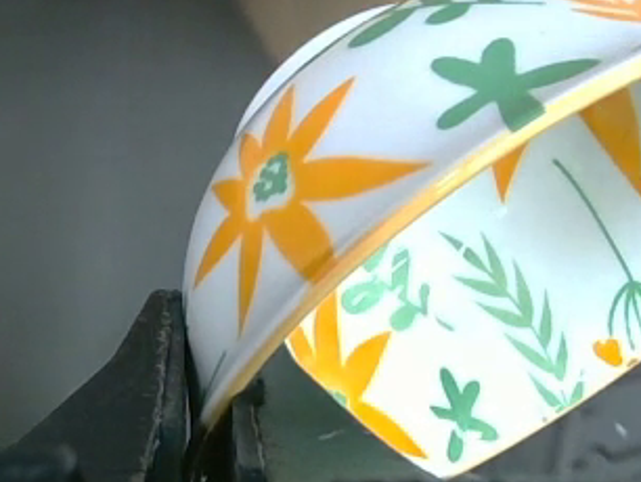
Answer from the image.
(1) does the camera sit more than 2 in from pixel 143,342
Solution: Yep.
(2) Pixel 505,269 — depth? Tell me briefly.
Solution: Around 7.2 in.
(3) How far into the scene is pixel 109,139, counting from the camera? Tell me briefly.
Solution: I'd say 17.7 in.
